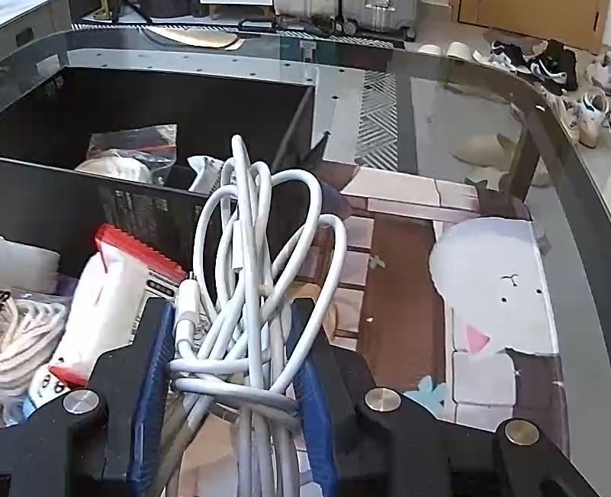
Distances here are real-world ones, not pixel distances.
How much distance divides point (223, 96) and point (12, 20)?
115.5 centimetres

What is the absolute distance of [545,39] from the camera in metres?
2.18

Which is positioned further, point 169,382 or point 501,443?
point 169,382

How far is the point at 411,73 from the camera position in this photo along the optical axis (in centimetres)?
51.9

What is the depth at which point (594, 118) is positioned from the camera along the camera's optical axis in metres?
1.24

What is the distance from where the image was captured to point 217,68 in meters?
0.49

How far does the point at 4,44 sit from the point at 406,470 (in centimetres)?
136.0

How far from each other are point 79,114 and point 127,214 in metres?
0.15

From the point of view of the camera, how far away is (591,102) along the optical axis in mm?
1266

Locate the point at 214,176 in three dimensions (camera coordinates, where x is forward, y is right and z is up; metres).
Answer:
(0.280, -0.055, 0.043)

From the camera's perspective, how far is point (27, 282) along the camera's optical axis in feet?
0.67

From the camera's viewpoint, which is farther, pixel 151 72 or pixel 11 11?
pixel 11 11

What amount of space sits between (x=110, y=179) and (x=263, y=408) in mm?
129

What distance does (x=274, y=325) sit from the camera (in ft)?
0.34

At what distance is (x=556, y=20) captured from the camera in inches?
82.45

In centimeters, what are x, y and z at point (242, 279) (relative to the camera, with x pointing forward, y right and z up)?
(10.4, -1.4, -0.7)

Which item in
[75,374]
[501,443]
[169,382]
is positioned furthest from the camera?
[75,374]

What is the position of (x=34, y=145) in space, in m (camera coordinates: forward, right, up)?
(0.262, -0.174, 0.065)

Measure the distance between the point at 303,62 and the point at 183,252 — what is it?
1.261 ft

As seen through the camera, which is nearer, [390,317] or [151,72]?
[390,317]

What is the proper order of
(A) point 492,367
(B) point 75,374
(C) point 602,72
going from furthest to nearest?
1. (C) point 602,72
2. (A) point 492,367
3. (B) point 75,374

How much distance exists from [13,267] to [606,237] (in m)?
0.38

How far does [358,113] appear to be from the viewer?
422 millimetres
